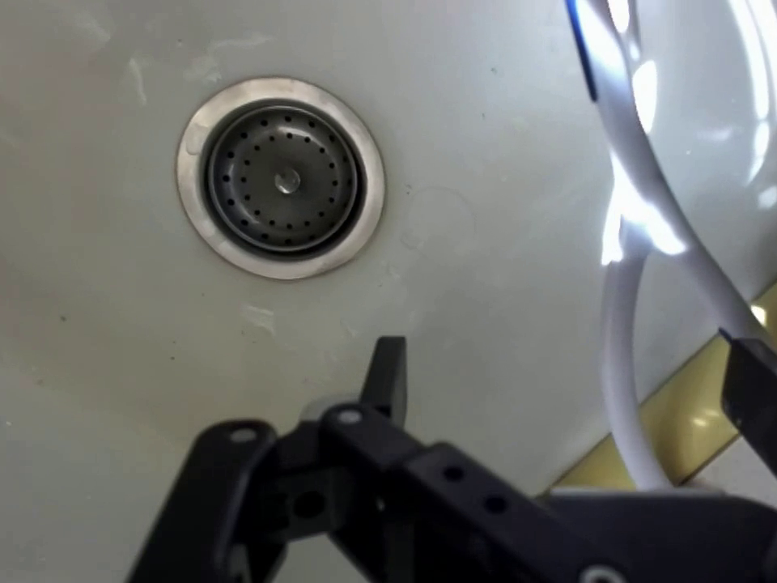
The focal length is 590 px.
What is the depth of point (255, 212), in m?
0.335
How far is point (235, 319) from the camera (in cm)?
34.4
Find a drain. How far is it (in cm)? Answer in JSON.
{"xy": [279, 163], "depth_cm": 32.6}
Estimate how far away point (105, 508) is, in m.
0.362
